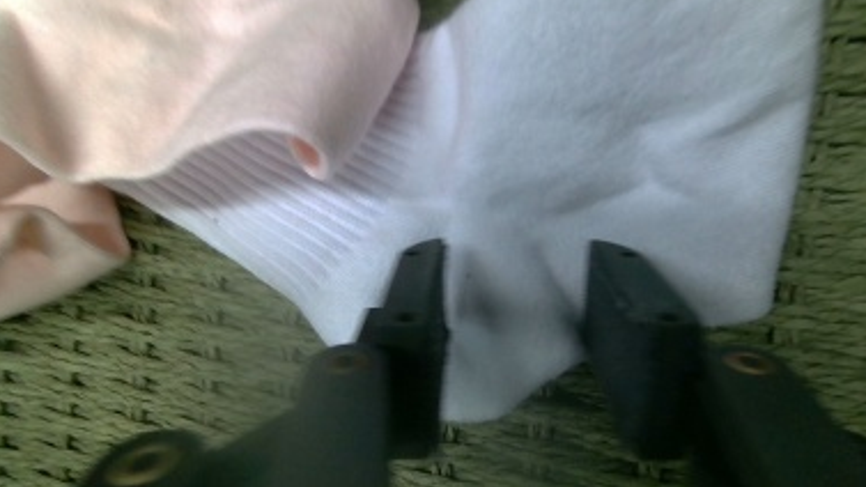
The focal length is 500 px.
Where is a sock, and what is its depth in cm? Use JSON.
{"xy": [593, 118], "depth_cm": 8.0}
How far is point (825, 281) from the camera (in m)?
0.109
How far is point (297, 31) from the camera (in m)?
0.101
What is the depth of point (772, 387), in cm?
6.3
